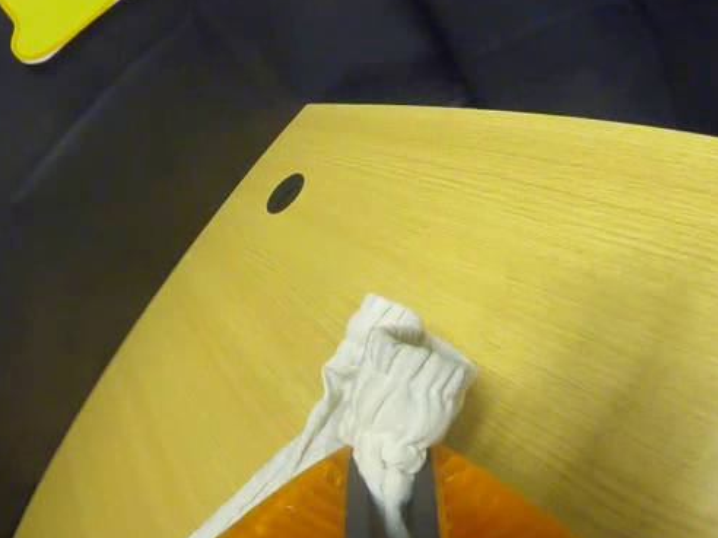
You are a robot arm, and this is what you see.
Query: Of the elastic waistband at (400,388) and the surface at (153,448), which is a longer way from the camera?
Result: surface at (153,448)
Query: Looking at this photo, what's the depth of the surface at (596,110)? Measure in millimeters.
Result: 507
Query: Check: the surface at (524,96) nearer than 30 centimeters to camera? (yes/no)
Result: no
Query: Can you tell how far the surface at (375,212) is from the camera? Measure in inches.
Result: 13.7
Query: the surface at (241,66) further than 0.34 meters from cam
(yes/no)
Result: yes
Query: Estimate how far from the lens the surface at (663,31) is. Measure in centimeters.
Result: 37.7
